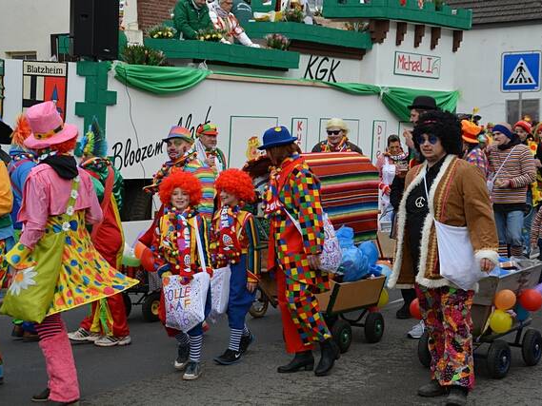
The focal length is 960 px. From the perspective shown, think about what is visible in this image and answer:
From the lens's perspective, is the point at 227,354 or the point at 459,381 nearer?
the point at 459,381

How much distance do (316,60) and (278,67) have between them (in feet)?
5.26

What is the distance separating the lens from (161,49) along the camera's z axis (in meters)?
14.6

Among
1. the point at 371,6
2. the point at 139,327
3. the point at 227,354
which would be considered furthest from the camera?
the point at 371,6

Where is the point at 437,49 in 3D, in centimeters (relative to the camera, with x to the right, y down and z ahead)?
(346, -318, 1995)

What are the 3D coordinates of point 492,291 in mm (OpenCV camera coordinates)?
(1610, 643, 6970)

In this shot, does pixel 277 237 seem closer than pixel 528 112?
Yes

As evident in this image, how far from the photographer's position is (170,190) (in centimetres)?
723

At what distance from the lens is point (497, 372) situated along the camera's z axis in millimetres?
7013

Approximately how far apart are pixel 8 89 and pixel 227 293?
5.77 m

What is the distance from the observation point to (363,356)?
25.8 ft

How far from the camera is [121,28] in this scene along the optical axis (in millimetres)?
17219

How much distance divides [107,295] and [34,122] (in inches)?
48.9

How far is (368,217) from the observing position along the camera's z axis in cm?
894

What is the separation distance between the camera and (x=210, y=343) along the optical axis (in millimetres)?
8342

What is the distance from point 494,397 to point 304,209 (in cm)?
187

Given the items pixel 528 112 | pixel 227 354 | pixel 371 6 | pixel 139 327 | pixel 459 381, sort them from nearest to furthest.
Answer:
pixel 459 381, pixel 227 354, pixel 139 327, pixel 371 6, pixel 528 112

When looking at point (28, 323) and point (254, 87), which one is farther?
point (254, 87)

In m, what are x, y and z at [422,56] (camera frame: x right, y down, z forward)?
(3.08, -2.98, 19.54)

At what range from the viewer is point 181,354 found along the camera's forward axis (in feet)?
24.2

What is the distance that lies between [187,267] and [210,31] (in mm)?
8521

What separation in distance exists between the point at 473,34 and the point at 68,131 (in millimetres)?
30061

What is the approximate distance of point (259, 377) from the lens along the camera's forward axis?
7146 mm
